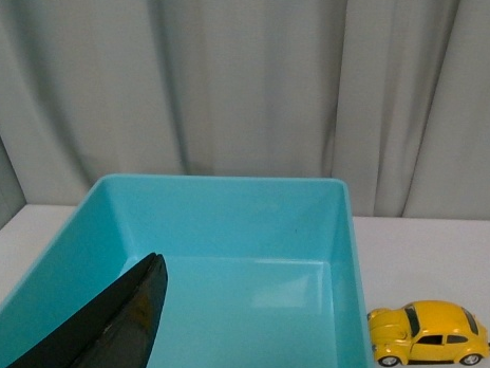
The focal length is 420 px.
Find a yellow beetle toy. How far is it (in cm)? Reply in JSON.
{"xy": [429, 334], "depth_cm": 33.6}
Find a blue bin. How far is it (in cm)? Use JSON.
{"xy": [350, 258], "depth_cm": 32.3}
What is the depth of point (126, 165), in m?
0.473
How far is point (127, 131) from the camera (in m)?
0.451
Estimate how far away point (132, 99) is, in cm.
43.0
